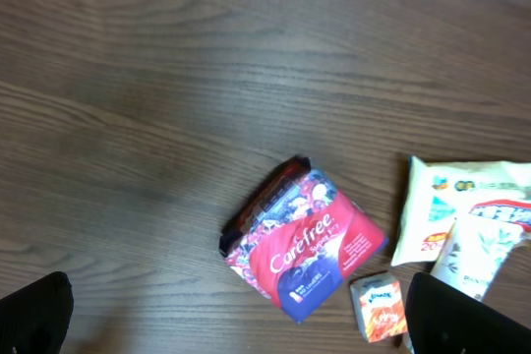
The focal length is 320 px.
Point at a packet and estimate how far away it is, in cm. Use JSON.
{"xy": [301, 236], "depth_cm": 30.0}
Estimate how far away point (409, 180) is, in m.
0.341
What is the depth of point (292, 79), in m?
0.323
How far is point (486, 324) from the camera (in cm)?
6.4
